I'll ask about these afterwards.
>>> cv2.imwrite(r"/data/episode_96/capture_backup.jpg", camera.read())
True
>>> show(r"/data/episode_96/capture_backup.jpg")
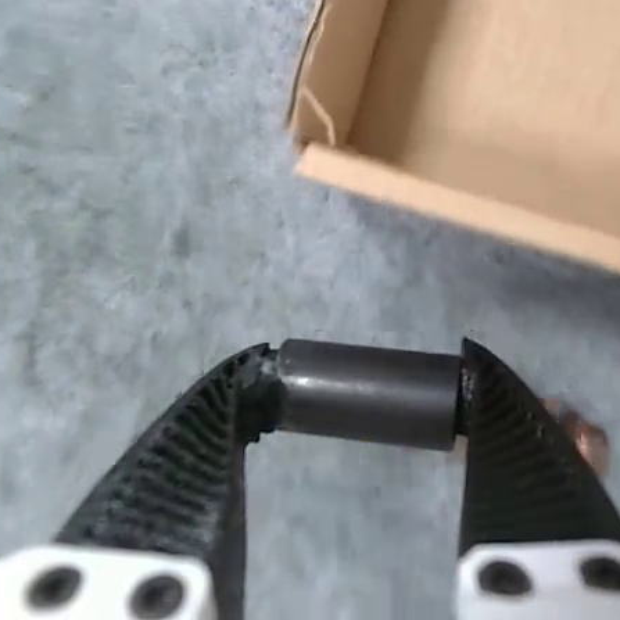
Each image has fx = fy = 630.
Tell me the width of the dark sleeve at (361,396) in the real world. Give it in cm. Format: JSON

{"result_cm": 1.7}

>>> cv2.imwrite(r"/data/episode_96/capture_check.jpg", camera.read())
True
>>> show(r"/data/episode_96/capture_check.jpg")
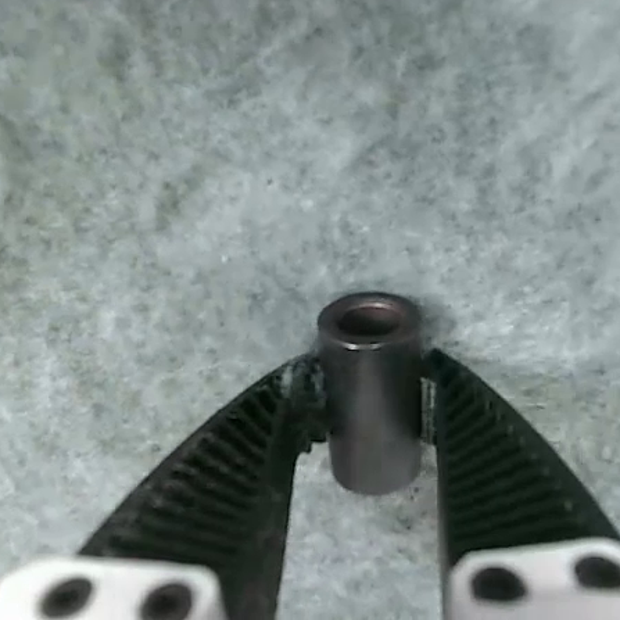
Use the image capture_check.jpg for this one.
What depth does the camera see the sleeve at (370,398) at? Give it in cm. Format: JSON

{"result_cm": 10.6}

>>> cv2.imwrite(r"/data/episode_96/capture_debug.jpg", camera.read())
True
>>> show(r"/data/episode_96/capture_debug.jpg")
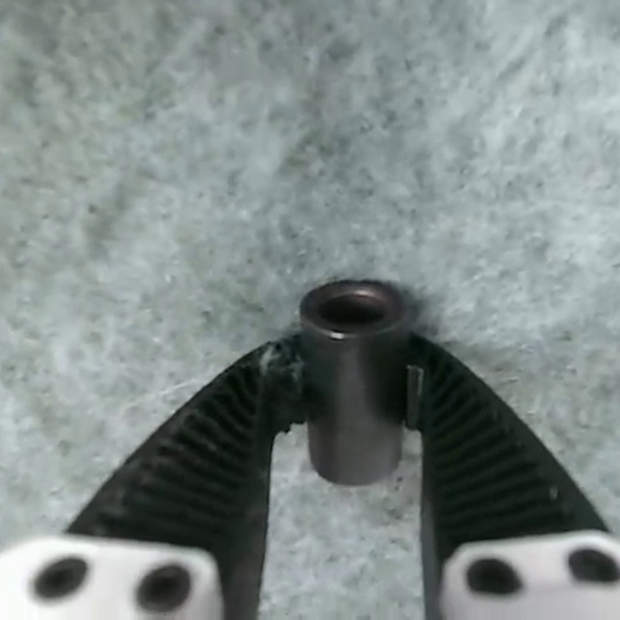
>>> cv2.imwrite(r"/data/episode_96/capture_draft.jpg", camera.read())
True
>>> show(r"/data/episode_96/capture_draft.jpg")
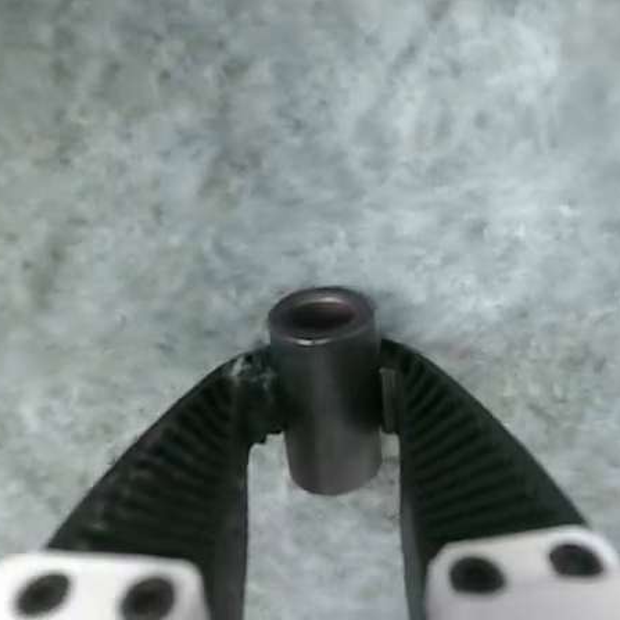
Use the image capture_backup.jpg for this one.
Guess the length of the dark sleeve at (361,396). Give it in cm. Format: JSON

{"result_cm": 3.2}

